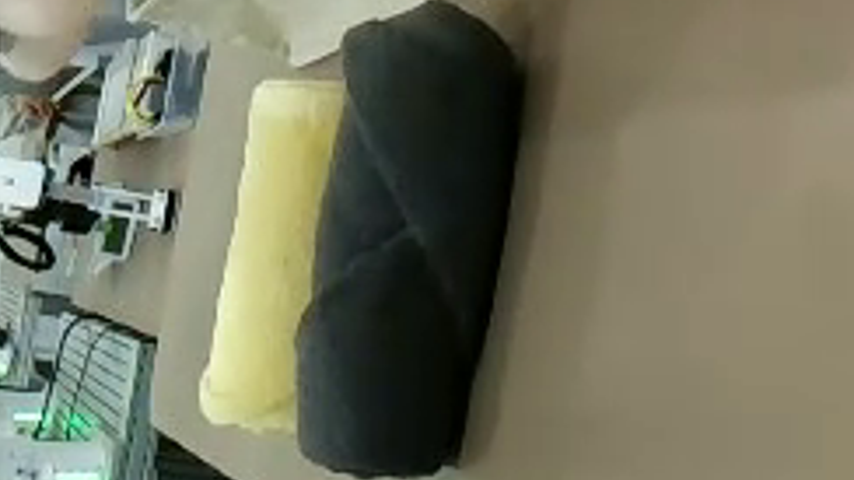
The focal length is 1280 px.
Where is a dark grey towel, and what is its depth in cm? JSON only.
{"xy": [414, 197], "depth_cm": 56.2}
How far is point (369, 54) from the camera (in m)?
0.58
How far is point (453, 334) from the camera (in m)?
0.58
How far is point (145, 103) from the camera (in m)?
2.42
